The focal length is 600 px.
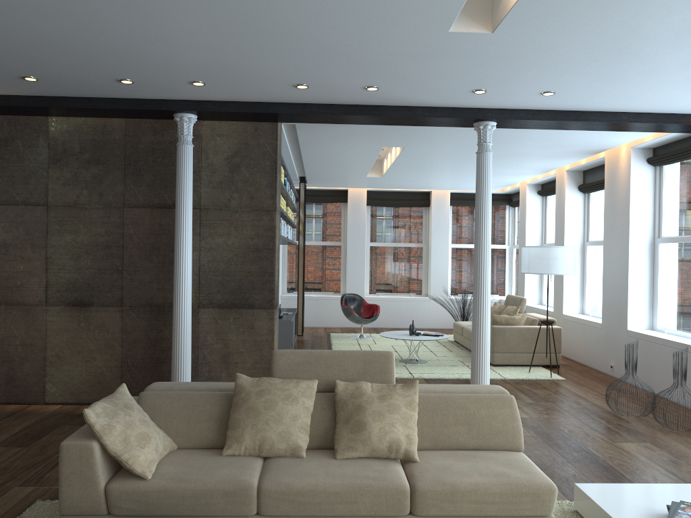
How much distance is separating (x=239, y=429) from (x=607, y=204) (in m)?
6.60

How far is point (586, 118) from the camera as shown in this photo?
579 cm

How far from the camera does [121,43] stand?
163 inches

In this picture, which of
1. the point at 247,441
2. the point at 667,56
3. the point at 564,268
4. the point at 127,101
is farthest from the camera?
the point at 564,268

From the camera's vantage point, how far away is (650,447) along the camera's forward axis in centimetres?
499

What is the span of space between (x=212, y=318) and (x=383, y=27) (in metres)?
3.49

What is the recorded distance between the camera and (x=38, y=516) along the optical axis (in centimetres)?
346

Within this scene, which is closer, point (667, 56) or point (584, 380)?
point (667, 56)

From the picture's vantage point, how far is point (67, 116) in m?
5.95

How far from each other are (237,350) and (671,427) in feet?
13.9

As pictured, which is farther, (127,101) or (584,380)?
(584,380)

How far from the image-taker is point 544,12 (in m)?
3.49

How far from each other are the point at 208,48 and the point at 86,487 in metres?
2.91

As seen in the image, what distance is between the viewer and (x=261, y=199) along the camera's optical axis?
6.09 m

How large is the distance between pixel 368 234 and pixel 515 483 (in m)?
10.3

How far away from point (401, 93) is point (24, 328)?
4359 millimetres

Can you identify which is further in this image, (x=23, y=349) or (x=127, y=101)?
(x=23, y=349)

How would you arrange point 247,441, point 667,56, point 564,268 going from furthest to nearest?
point 564,268 > point 667,56 > point 247,441

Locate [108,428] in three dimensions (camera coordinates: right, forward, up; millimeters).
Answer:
(-1225, 3100, -879)

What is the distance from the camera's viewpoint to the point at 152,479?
309 cm

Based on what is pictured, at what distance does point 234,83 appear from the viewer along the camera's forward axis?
16.6 ft

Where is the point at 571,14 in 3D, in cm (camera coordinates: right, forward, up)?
(133, 352, 144)

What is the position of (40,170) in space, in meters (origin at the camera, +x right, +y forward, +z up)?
(-3.06, 6.00, 0.89)
